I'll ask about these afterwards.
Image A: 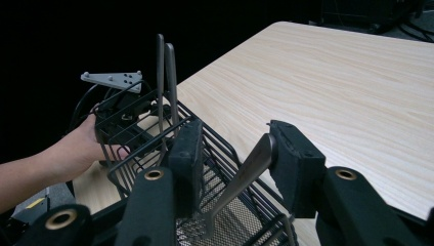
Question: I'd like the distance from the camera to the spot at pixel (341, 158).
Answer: The camera sees the spot at pixel (341, 158) at a depth of 27.1cm.

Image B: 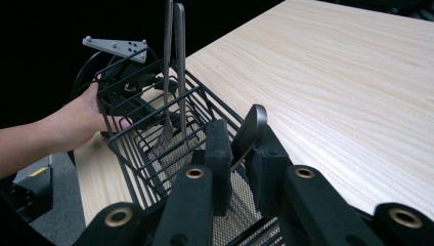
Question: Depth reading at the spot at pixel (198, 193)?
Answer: The spot at pixel (198, 193) lies at roughly 6.2cm from the camera.

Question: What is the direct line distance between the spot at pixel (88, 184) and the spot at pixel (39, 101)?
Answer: The spot at pixel (88, 184) and the spot at pixel (39, 101) sit about 68.4cm from each other.

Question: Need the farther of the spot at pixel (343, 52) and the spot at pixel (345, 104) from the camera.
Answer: Checking the spot at pixel (343, 52) against the spot at pixel (345, 104), the farther from the camera turns out to be the spot at pixel (343, 52).

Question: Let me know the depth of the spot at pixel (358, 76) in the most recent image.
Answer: The spot at pixel (358, 76) in the most recent image has a depth from the camera of 32.6cm.

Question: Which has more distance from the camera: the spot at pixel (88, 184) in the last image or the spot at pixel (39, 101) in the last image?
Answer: Of the spot at pixel (39, 101) in the last image and the spot at pixel (88, 184) in the last image, the one sitting further away is the spot at pixel (39, 101) in the last image.

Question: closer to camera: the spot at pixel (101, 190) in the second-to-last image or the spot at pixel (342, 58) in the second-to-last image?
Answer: In the comparison between the spot at pixel (101, 190) in the second-to-last image and the spot at pixel (342, 58) in the second-to-last image, the closer to the camera is the spot at pixel (101, 190) in the second-to-last image.

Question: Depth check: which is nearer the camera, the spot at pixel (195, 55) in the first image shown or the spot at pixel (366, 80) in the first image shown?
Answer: Of the spot at pixel (195, 55) in the first image shown and the spot at pixel (366, 80) in the first image shown, the shallower in depth is the spot at pixel (366, 80) in the first image shown.

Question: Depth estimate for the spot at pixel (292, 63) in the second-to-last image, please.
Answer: From where the picture was taken, the spot at pixel (292, 63) in the second-to-last image is about 44.0cm away.

